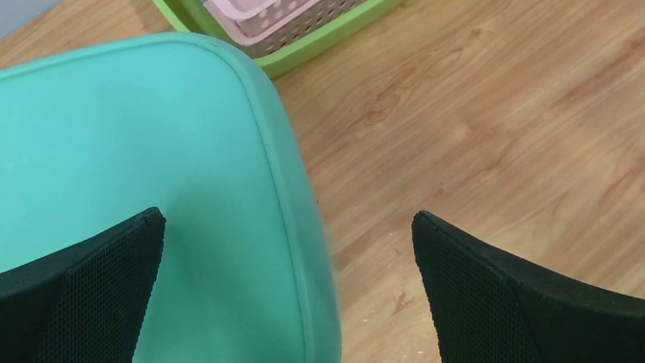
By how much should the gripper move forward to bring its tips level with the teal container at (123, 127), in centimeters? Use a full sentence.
Along the gripper's pointing direction, the teal container at (123, 127) lies ahead of the fingertips by 3.2 centimeters.
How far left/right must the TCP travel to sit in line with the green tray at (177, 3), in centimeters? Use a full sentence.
To be in line with the green tray at (177, 3), the fingertips should slide 11.7 centimeters to the left.
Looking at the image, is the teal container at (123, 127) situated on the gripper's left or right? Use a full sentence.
For alignment with the teal container at (123, 127), the direction of travel is left.
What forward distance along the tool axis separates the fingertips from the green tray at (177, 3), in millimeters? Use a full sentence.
The forward offset of the green tray at (177, 3) from the gripper's fingertips along the approach axis is 310 millimeters.
